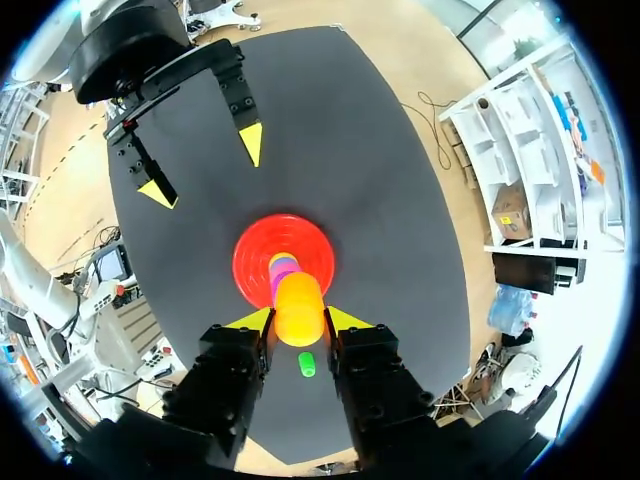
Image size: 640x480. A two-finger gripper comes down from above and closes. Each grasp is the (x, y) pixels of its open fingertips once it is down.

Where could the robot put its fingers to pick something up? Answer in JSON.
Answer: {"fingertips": [[294, 364], [319, 359]]}

